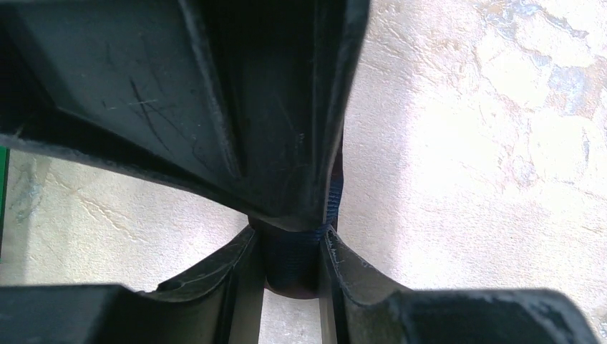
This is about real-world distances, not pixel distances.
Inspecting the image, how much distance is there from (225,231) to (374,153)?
86 mm

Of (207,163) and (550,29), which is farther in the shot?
(550,29)

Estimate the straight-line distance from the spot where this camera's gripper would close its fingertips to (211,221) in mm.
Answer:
43

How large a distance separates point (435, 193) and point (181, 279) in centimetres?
12.4

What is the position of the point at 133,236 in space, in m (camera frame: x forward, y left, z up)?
(0.161, 0.091, -0.033)

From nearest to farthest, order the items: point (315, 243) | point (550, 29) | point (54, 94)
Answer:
point (54, 94)
point (315, 243)
point (550, 29)

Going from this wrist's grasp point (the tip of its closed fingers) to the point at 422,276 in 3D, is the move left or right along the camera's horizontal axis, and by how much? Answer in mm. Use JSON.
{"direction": "right", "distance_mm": 65}

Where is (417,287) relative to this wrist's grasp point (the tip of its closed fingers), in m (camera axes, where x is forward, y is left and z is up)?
(0.007, -0.063, -0.033)

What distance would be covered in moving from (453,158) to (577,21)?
3.49 inches

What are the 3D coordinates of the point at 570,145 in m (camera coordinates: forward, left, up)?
(0.151, -0.129, 0.013)

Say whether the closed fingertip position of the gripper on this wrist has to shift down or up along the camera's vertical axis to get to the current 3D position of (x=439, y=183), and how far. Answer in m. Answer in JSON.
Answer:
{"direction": "up", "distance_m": 0.019}

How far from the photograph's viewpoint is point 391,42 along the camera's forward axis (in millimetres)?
153

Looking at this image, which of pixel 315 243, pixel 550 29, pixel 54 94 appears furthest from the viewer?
pixel 550 29

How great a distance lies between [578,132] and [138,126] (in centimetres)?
19.0

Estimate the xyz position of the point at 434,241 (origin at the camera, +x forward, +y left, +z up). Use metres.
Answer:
(0.154, -0.064, -0.034)

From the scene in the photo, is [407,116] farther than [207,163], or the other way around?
[407,116]

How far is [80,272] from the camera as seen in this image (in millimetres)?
163

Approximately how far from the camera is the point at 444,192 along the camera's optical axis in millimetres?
154

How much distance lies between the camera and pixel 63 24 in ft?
0.165

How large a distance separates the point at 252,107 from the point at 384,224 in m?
0.110

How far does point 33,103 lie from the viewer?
0.056 metres

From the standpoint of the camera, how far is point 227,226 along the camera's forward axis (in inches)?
6.25

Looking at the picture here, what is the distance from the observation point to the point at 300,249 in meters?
0.118

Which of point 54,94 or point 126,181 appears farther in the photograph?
point 126,181

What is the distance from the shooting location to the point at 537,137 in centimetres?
15.1

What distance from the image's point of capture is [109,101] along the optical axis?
0.197ft

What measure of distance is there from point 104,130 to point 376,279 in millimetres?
71
